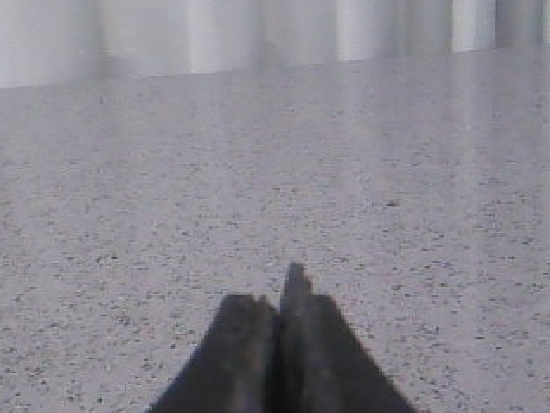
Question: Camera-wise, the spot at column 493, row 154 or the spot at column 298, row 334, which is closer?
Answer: Going with the spot at column 298, row 334.

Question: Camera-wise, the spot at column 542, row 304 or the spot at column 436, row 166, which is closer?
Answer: Going with the spot at column 542, row 304.

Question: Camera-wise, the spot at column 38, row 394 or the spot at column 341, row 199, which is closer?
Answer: Going with the spot at column 38, row 394.

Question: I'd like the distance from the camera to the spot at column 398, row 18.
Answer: 75.7 centimeters.

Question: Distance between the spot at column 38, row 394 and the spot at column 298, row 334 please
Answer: Close to 21.6 centimeters.

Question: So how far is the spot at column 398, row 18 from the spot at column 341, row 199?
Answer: About 36.1 centimeters.

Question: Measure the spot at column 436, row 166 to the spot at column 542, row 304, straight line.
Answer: They're about 16.5 centimeters apart.

